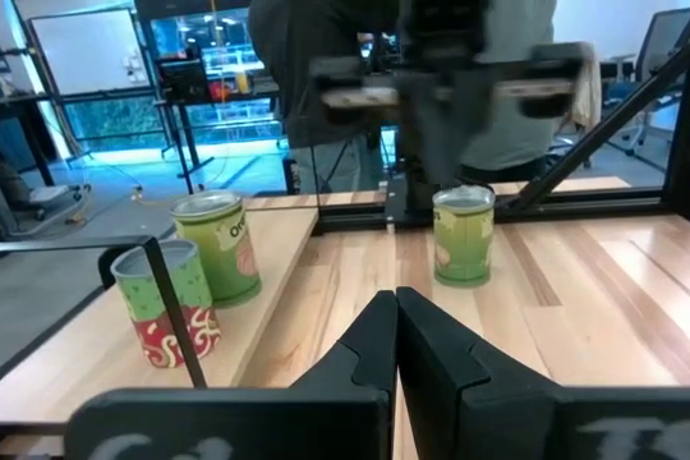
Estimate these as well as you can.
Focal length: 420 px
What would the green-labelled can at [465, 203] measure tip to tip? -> I'd say 115 millimeters.
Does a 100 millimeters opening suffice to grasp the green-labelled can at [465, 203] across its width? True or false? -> true
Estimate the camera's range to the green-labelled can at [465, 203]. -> I'd estimate 450 millimeters.
